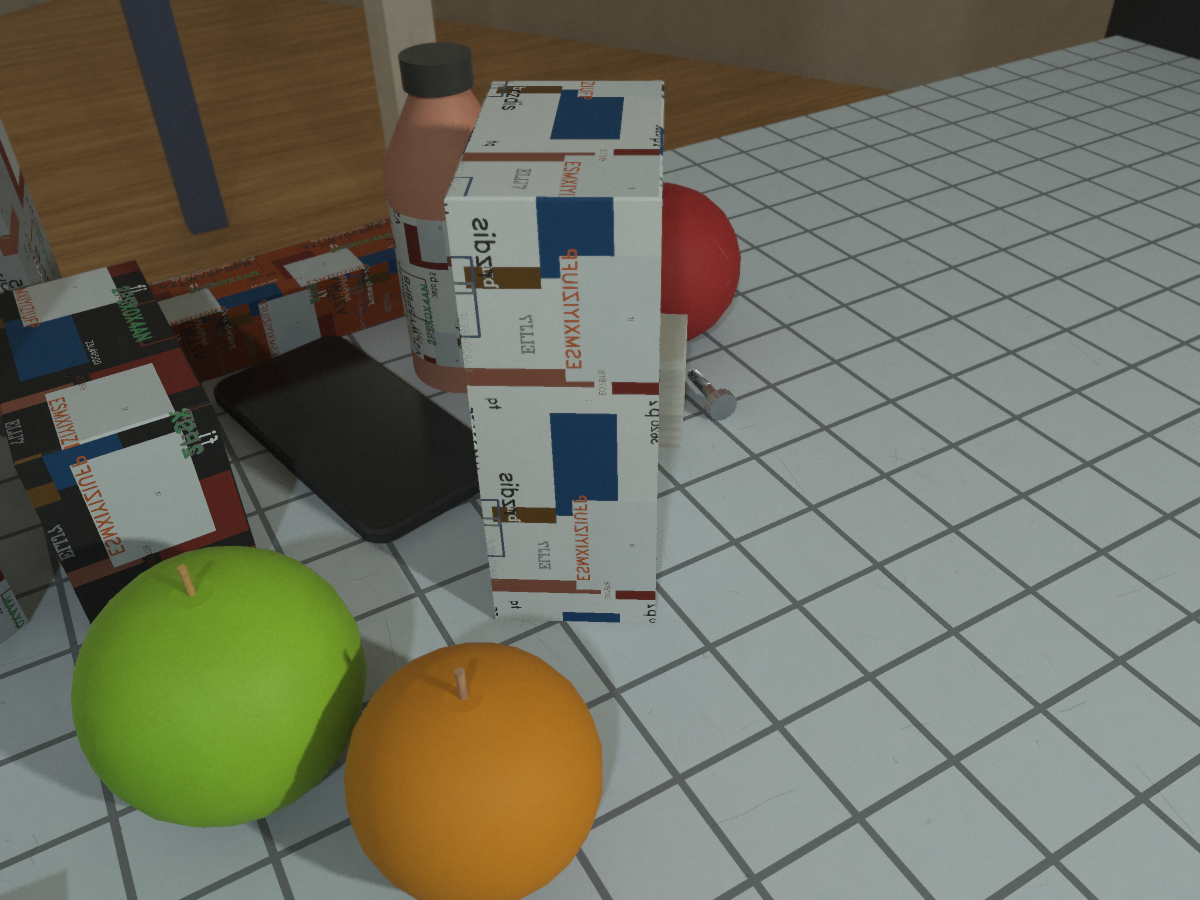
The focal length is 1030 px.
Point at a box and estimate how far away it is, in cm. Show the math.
Position in the image: (283, 299)
Opposite edges: (269, 252), (296, 347)
Span in the image = sqrt((296 - 269)**2 + (347 - 252)**2) = 99 px
True span ~ 5.3 cm
Distance = focal length * true span / span in the image = 1030 * 5.3 / 99 = 55.1 cm
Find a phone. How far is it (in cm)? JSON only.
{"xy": [355, 436], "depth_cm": 45.9}
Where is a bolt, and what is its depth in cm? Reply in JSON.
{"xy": [715, 399], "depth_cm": 46.7}
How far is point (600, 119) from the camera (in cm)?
32.1
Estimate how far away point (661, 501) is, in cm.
43.3
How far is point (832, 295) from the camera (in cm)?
56.3
